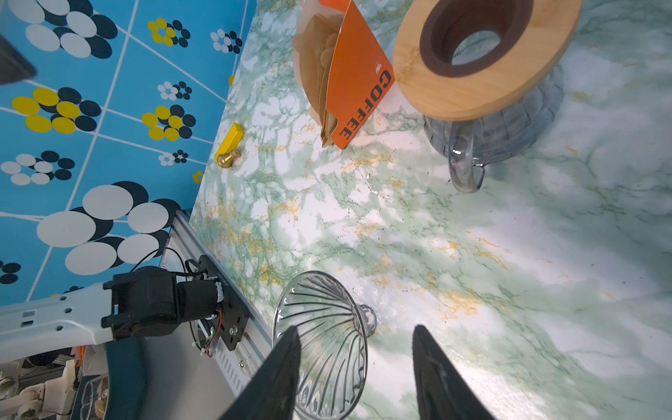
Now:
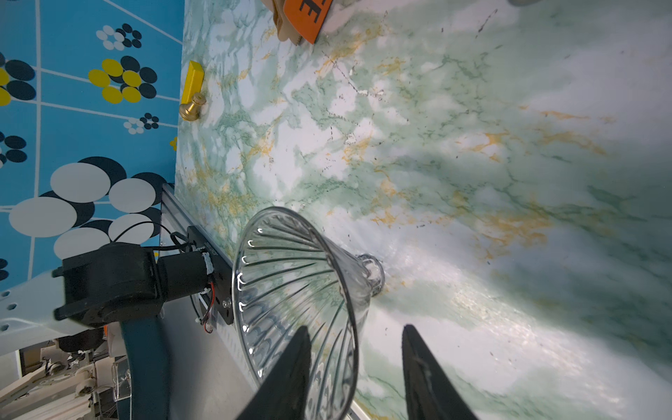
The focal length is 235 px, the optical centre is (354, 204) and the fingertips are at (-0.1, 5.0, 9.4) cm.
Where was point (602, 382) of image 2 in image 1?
[502, 403]
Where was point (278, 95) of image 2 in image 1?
[309, 173]
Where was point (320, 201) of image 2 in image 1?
[333, 259]
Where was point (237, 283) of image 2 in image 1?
[277, 316]
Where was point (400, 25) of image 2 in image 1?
[403, 160]
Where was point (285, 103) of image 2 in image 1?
[314, 180]
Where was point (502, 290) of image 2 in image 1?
[452, 341]
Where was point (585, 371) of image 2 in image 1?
[494, 396]
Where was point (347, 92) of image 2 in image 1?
[363, 188]
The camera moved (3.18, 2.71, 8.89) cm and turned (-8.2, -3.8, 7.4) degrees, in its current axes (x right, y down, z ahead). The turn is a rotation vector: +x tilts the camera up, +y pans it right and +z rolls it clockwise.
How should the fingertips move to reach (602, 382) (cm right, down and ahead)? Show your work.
In image 1: (502, 403)
Lens distortion: small
Without the rotation = (502, 403) rotated by (8.2, 3.8, -7.4) degrees = (530, 339)
Parallax in x = 530 - 602 = -72 px
Pixels from centre = 530 - 354 = 176 px
Depth = (focal length × move right - pixels from centre × move ahead) / parallax = (235 × 3.18 - 176 × 8.89) / (-72) = (747.3 - 1564.64) / (-72) = -817.34 / (-72) = 11.4 cm
Right of the camera ≈ 12.0 cm
Down from the camera ≈ 8.3 cm
From the fingertips = (right, down, depth) - fingertips = (12.0, 8.3, 11.4) - (-0.1, 5.0, 9.4) = (12.1, 3.3, 2.0) cm
Between the fingers? no
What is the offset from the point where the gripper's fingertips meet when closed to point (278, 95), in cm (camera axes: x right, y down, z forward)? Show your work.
In image 1: (309, 173)
Lens distortion: small, but non-square pixels can throw off triangulation
Depth ≈ 26.2 cm
Right of the camera ≈ -8.6 cm
Down from the camera ≈ -11.4 cm
From the fingertips = (right, down, depth) - fingertips = (-8.6, -11.4, 26.2) - (-0.1, 5.0, 9.4) = (-8.5, -16.4, 16.8) cm
Between the fingers? no
